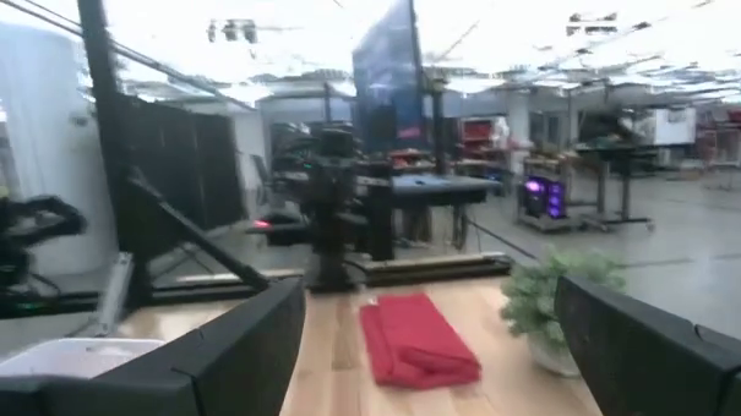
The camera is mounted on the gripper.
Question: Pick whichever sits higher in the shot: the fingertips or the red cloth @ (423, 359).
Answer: In the shot, the fingertips appear higher than the red cloth @ (423, 359).

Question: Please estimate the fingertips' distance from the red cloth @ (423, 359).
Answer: About 38.9 cm from the red cloth @ (423, 359).

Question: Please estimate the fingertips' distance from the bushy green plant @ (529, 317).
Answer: About 36.5 cm from the bushy green plant @ (529, 317).

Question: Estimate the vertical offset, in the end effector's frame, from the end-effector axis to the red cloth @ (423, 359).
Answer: The up/down move of the end effector in its own frame that lines it up with the red cloth @ (423, 359) is 26.1 cm down.

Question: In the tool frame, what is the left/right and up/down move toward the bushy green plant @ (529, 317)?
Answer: In the gripper frame, pointing the fingers straight at the bushy green plant @ (529, 317) calls for a shift of 13.9 cm to the right and 19.5 cm down.

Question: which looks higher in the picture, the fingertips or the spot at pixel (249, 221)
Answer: In the picture, the spot at pixel (249, 221) appears higher than the fingertips.

